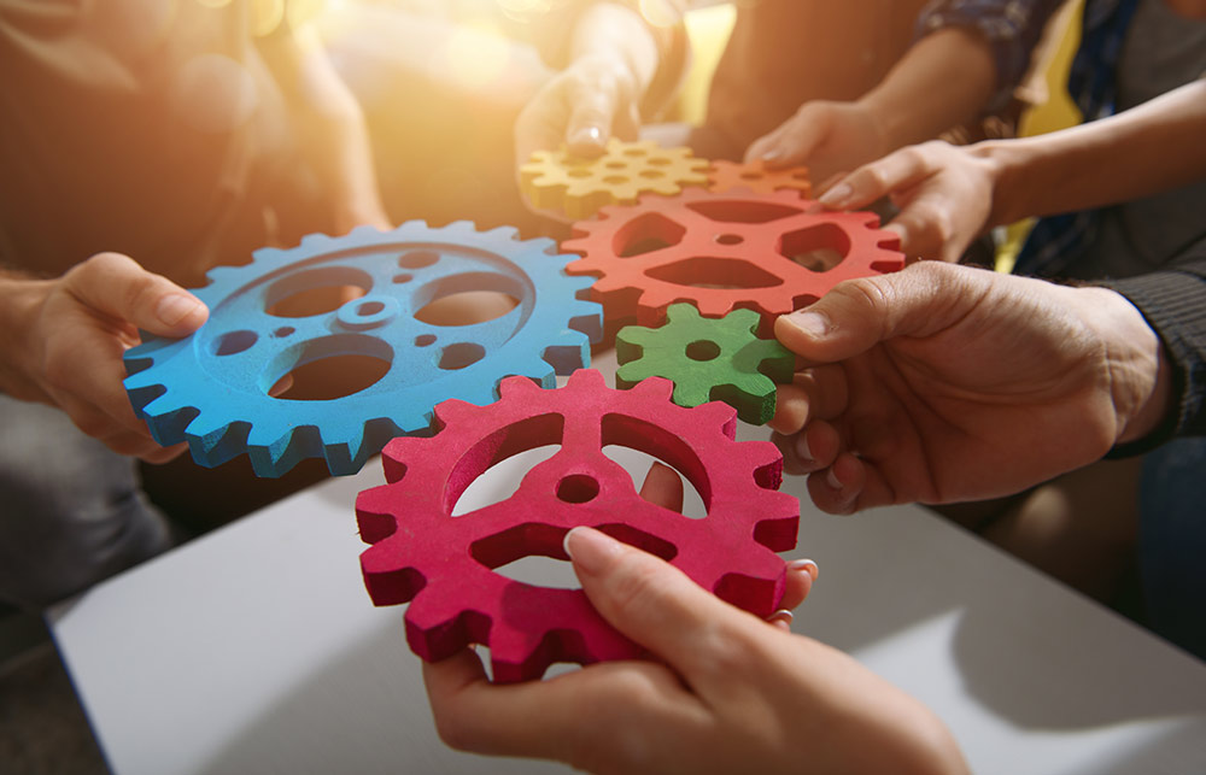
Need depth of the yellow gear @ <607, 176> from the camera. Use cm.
About 50.5cm
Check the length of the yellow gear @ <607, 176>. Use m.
About 0.116m
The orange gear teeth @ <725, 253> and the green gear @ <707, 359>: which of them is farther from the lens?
The orange gear teeth
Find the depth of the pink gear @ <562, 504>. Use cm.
About 27.7cm
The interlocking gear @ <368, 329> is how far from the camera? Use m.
About 0.376m
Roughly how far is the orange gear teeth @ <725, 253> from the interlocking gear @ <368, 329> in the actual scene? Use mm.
About 174mm
